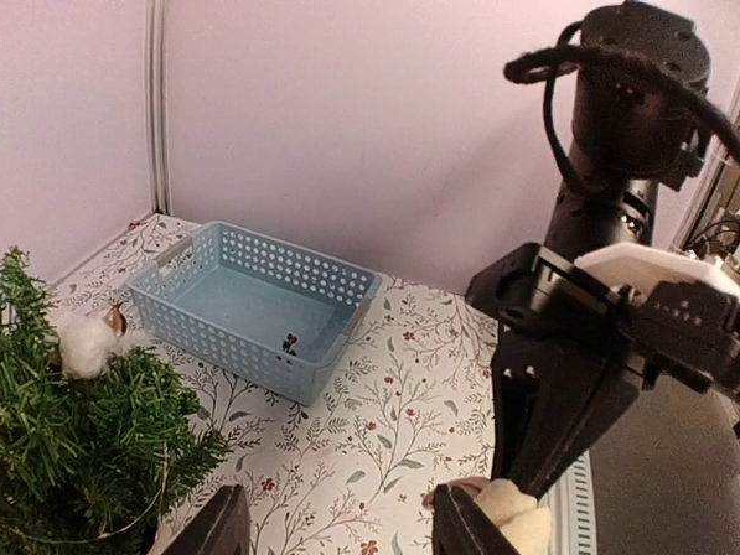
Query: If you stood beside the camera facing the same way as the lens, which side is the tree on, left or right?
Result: Left
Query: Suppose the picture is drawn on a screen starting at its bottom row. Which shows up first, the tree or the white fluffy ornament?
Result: The tree
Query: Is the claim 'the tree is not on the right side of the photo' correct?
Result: Yes
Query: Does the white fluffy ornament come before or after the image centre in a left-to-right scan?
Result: Before
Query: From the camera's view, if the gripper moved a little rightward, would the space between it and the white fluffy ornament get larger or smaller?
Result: Larger
